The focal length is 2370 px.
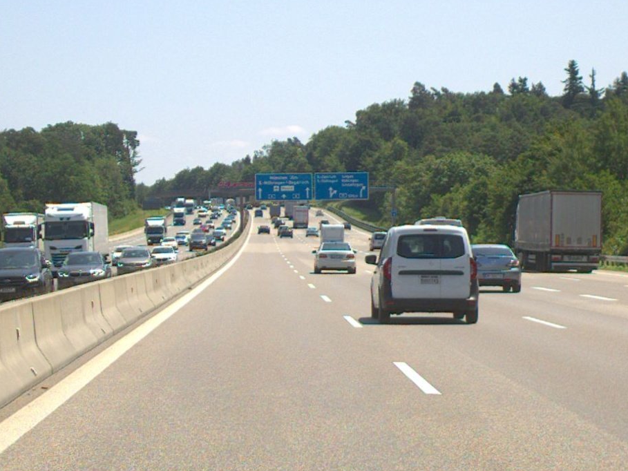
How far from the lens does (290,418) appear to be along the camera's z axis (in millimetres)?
19618

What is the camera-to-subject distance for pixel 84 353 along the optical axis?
91.4ft

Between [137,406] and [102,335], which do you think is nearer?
[137,406]

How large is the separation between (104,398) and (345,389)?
2.81 m

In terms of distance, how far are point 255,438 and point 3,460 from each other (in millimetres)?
2465

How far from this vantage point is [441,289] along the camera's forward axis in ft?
136

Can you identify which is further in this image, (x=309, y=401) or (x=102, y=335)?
(x=102, y=335)

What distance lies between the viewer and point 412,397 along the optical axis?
72.9 feet

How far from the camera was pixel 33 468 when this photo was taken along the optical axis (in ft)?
50.0

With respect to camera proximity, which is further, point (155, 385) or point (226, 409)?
point (155, 385)

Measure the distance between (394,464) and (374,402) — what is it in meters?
5.90

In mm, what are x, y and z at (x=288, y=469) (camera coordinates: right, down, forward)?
(-165, 1511, 15365)

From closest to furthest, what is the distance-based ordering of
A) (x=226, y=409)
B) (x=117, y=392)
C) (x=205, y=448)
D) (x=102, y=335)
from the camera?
1. (x=205, y=448)
2. (x=226, y=409)
3. (x=117, y=392)
4. (x=102, y=335)

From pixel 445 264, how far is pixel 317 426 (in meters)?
22.8

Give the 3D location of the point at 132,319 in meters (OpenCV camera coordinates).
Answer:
(-2.80, 1.29, 36.57)

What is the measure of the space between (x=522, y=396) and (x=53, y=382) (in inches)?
183

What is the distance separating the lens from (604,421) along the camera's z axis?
19.7m

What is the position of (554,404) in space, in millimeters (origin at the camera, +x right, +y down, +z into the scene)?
(2209, 1541, 21750)

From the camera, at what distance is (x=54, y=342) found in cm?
2565

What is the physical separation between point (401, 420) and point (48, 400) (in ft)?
12.0

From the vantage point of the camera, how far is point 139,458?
1604 centimetres

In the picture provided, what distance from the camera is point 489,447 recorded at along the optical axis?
1706 centimetres

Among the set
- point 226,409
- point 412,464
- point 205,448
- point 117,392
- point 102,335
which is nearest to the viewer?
point 412,464
